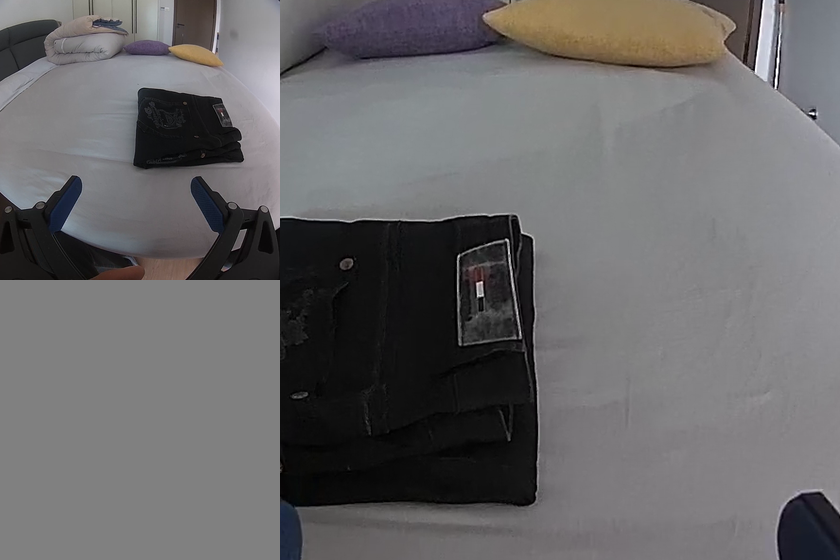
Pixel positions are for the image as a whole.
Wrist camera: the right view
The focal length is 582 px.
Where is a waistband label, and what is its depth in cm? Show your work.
Position in the image: (487, 293)
Edges: (456, 297), (515, 290)
Size in pixels = sqrt((515 - 456)^2 + (297 - 290)^2) = 59 px
Real size: about 3.7 cm
Depth = focal length * real size / size in pixels = 582 * 3.7 / 59 = 36.5 cm
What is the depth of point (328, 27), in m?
0.98
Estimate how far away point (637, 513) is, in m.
0.27
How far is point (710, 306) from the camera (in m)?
0.40
